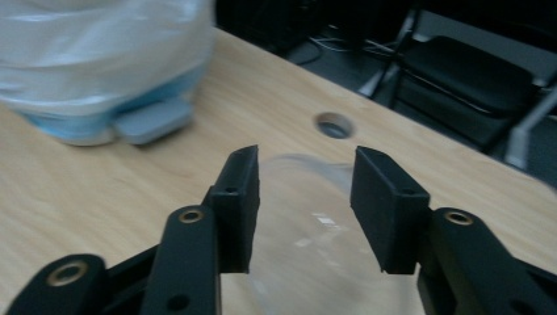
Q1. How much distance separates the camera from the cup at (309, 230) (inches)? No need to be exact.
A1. About 9in

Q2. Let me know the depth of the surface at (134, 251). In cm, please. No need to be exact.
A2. About 21cm

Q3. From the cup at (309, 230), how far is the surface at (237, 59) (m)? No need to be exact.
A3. About 0.29m

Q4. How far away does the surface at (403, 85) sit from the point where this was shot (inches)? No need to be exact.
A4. About 62in

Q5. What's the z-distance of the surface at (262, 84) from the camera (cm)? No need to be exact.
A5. About 38cm

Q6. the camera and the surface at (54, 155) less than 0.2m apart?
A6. No

